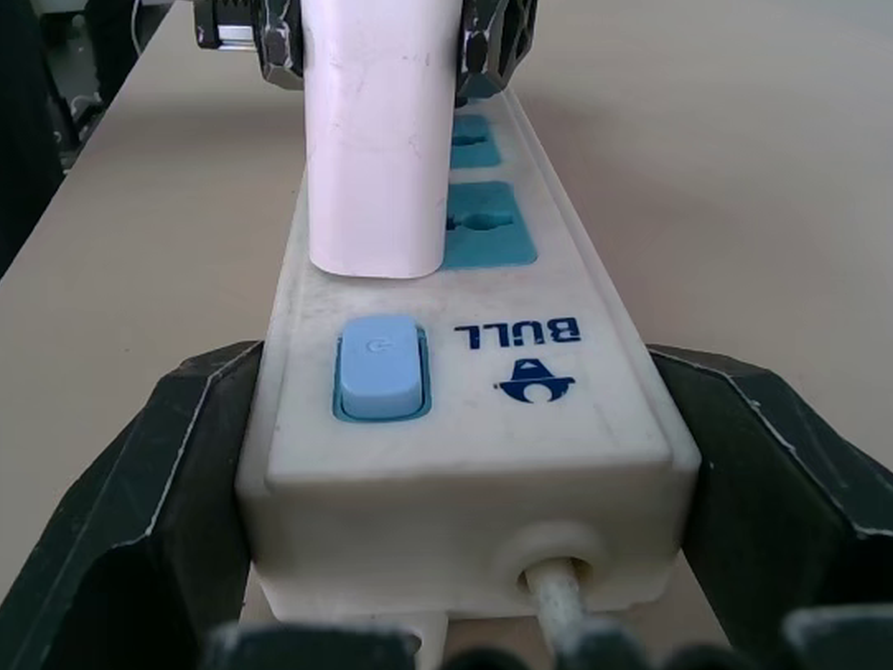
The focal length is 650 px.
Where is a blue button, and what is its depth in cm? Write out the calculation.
Pixel: (378, 366)
Edges: (336, 367), (427, 367)
Span in the image = 427 - 336 = 91 px
Actual span ≈ 1.2 cm
Distance = focal length * actual span / span in the image = 650 * 1.2 / 91 = 8.6 cm
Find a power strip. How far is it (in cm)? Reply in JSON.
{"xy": [458, 404], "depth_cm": 8.2}
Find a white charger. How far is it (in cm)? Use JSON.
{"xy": [371, 104], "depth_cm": 9.4}
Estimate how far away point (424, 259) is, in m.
0.106
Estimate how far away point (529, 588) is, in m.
0.083
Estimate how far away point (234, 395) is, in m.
0.080
